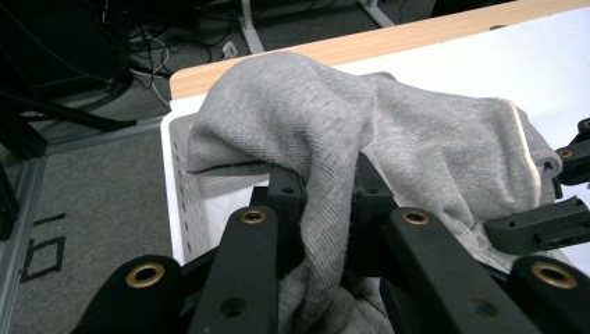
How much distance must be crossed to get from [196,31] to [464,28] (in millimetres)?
1270

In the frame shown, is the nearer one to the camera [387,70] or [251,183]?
[251,183]

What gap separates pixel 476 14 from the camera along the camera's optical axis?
545 millimetres

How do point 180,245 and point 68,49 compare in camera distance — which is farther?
point 68,49

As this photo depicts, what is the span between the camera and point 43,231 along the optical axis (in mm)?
1004

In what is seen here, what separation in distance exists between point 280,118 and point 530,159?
13.1 cm

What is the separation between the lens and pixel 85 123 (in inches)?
47.75

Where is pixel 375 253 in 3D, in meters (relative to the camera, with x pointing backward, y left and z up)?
(-0.085, -0.022, -0.024)

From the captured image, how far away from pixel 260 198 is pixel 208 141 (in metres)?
0.029

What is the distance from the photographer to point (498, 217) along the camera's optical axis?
14.9 cm

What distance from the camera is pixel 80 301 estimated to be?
2.863 feet

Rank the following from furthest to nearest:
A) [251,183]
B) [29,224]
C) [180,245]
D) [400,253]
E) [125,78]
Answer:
[125,78] → [29,224] → [251,183] → [180,245] → [400,253]

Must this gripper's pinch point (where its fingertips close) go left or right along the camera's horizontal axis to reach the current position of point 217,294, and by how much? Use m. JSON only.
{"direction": "left", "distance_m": 0.023}

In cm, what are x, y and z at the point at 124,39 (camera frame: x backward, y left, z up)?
(-150.2, 85.5, 64.0)

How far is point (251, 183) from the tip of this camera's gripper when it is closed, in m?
0.199

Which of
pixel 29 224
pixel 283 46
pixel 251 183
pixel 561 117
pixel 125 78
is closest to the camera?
pixel 251 183

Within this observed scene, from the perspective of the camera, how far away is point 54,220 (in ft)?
3.377

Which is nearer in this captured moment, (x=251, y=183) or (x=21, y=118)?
(x=251, y=183)

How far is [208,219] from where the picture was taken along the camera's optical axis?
0.921 ft

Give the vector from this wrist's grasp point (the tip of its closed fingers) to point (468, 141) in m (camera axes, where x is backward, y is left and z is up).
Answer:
(-0.041, -0.079, 0.021)

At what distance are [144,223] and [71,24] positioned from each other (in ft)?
2.778

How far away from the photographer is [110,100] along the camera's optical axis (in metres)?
1.381

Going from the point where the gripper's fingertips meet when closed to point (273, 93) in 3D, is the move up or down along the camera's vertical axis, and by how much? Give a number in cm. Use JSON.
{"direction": "up", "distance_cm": 3.0}

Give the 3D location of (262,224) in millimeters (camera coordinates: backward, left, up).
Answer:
(-71, 8, -14)

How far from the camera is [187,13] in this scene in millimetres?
1393

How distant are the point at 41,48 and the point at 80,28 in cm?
17.9

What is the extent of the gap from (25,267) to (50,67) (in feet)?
2.732
